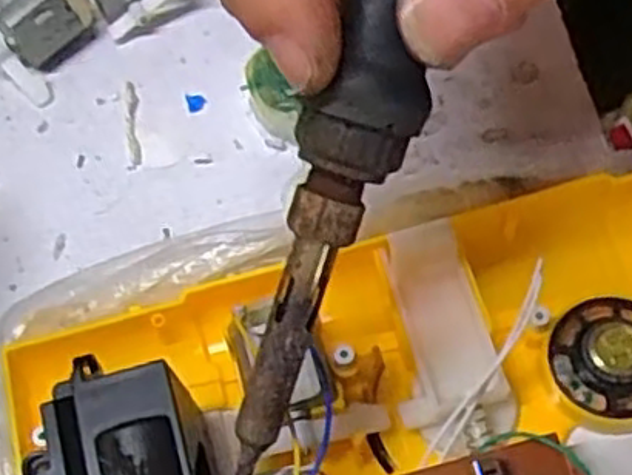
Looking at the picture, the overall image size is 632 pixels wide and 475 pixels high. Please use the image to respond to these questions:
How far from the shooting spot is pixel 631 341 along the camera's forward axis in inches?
8.35

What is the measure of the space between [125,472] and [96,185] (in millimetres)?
132

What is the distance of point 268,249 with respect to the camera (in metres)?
0.226

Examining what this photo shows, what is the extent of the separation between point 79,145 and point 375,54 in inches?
6.15

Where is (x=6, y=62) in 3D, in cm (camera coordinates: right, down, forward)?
(-9.5, -5.4, 30.4)

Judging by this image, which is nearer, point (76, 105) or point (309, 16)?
point (309, 16)

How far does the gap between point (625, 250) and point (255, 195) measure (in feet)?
0.350

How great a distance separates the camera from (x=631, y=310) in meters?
0.223

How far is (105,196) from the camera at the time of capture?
0.950 ft

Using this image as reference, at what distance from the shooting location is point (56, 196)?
289 mm

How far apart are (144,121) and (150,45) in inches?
1.11

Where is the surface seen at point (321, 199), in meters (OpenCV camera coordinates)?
(0.001, -0.006, 0.170)

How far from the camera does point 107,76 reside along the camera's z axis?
30.9 cm

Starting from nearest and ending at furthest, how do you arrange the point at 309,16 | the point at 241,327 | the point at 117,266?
the point at 309,16, the point at 241,327, the point at 117,266

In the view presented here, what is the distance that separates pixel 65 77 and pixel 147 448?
16.4 cm

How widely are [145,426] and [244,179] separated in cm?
12.1

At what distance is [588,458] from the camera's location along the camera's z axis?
0.216m

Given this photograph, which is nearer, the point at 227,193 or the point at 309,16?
the point at 309,16

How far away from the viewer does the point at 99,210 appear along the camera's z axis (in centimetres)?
28.7

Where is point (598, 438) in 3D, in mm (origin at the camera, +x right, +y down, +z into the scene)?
(64, 45, 218)

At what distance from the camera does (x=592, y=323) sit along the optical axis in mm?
222

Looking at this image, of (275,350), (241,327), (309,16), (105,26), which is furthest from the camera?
(105,26)

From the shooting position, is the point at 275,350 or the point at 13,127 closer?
the point at 275,350
